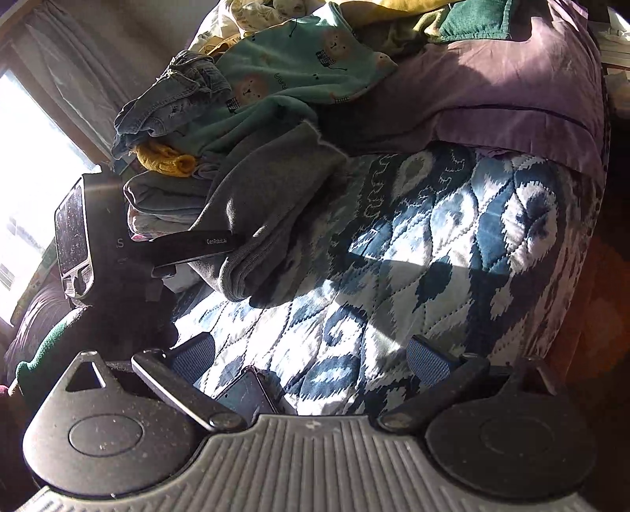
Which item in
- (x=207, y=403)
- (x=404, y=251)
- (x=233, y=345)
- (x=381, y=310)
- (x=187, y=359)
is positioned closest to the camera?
(x=207, y=403)

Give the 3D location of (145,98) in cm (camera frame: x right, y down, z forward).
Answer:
(-25.1, -25.2, 33.7)

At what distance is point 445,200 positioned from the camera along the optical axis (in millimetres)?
242

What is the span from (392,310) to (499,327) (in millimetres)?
78

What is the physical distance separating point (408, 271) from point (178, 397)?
19.0 cm

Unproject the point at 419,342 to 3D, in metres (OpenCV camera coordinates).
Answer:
(0.047, 0.033, 0.119)

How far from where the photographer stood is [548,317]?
0.155 m

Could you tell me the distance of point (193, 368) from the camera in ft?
0.355

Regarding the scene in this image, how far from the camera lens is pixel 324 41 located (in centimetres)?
38.1

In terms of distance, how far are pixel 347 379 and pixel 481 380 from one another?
0.128m

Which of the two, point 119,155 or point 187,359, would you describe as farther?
point 119,155

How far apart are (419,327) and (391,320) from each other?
22 millimetres

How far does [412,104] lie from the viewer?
308 mm

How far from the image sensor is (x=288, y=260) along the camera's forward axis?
323 millimetres

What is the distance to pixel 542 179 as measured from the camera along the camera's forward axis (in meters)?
0.188

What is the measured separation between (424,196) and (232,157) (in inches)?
9.44

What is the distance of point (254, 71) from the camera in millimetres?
385

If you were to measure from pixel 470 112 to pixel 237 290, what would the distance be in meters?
0.315

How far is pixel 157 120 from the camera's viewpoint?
13.17 inches

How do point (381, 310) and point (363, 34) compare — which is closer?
point (381, 310)

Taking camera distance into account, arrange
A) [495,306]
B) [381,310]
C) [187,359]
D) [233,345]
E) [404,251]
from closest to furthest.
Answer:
1. [187,359]
2. [495,306]
3. [381,310]
4. [404,251]
5. [233,345]

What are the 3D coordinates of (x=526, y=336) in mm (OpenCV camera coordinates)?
(143, 47, 152)

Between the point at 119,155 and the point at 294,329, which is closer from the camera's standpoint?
the point at 294,329
